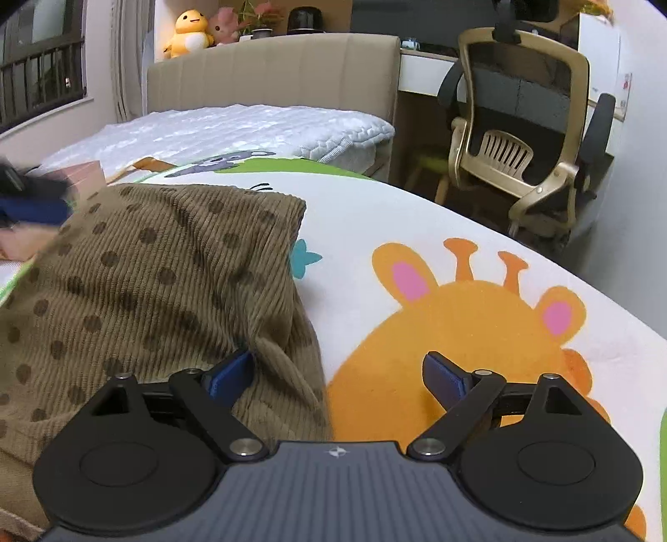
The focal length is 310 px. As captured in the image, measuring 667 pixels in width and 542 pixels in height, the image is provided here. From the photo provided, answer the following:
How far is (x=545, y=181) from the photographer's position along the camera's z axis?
0.698m

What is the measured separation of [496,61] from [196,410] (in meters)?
1.096

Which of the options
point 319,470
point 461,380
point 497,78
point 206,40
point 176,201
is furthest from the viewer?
point 206,40

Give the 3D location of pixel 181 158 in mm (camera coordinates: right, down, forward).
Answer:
(-311, -247, 524)

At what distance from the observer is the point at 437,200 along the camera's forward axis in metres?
1.351

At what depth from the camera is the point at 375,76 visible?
0.953 metres

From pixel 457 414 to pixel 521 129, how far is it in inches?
40.92

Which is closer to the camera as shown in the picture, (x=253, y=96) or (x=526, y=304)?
(x=526, y=304)

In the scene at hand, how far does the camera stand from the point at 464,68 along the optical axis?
79.1 centimetres

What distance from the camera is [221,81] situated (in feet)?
3.770

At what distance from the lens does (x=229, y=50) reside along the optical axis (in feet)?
3.470

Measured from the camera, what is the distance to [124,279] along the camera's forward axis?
0.120 metres

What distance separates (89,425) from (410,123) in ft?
4.529

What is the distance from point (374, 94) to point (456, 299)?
1.056m

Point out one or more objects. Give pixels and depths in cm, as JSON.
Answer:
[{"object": "beige office chair", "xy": [529, 125], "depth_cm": 75.7}, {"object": "white quilt", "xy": [233, 125], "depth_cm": 78.8}, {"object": "pink box", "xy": [83, 175], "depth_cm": 32.9}, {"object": "cartoon-printed mat", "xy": [375, 234], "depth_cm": 26.9}]

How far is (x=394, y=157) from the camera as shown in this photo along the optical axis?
3.946 ft

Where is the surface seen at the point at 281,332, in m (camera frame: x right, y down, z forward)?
(-0.026, 0.023, 0.142)

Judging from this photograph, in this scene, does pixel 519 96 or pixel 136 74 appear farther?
pixel 136 74
